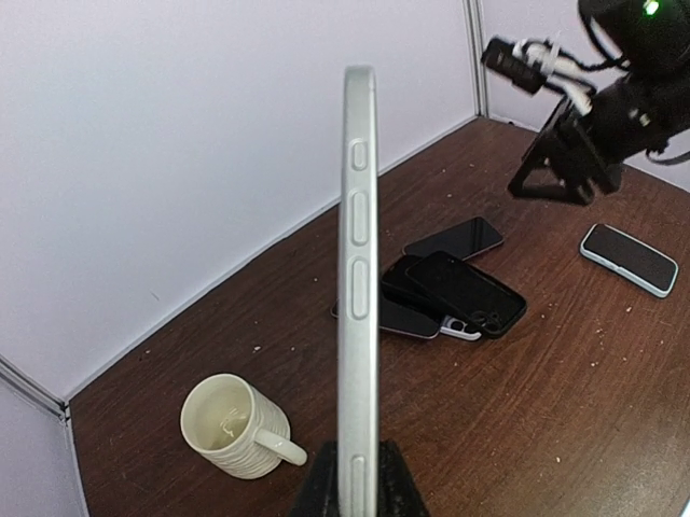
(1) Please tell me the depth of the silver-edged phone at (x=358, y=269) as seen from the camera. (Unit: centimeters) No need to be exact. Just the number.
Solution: 7
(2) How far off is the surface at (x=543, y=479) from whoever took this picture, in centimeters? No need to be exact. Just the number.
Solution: 28
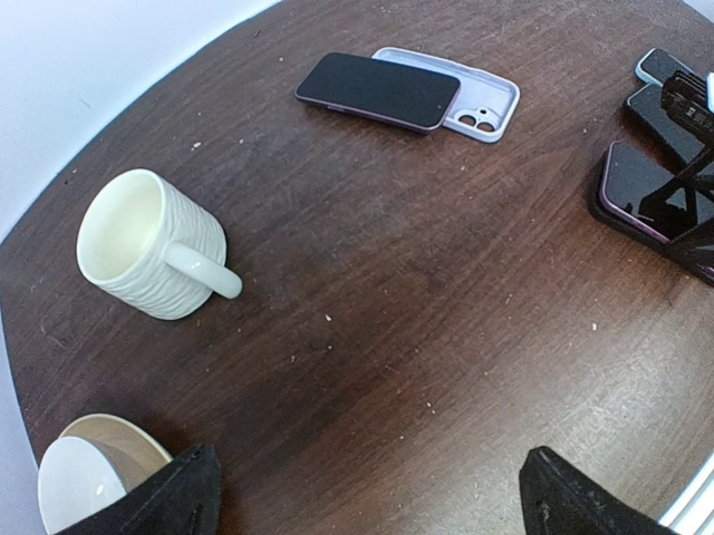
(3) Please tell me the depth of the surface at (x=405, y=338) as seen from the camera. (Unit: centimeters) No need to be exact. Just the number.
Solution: 26
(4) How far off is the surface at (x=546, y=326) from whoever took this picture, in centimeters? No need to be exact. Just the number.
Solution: 24
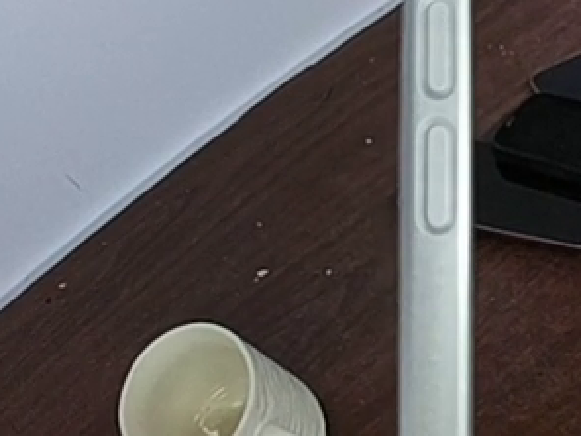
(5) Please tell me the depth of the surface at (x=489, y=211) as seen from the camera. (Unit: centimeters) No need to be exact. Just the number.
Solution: 42
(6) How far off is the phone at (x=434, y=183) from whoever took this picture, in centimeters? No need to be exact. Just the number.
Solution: 7
